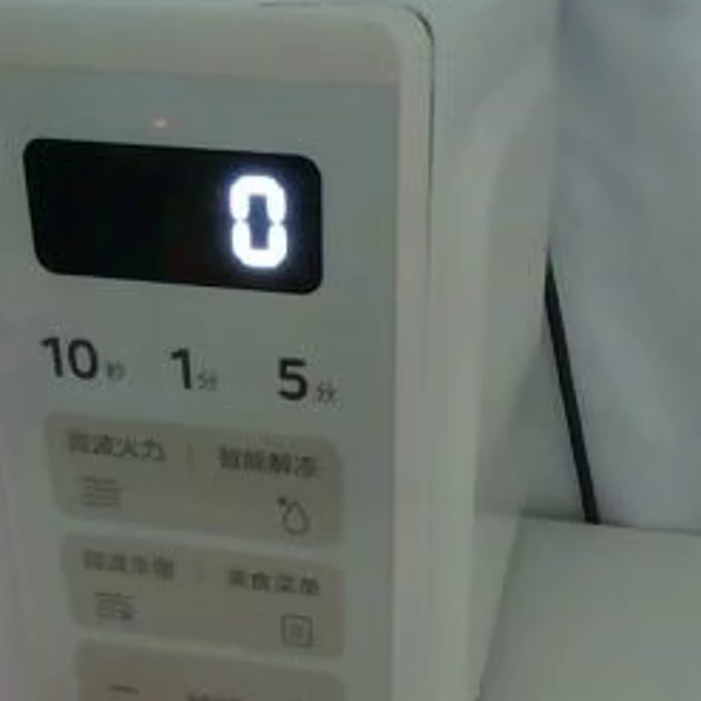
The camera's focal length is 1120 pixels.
- Depth to the display at pixel (x=151, y=214), please.
- 0.190 metres.
- What would a ruler say the display at pixel (x=151, y=214) is, lengthwise?
- 0.051 metres.
- The display at pixel (x=151, y=214) — how wide is it in reality?
- 0.023 metres.
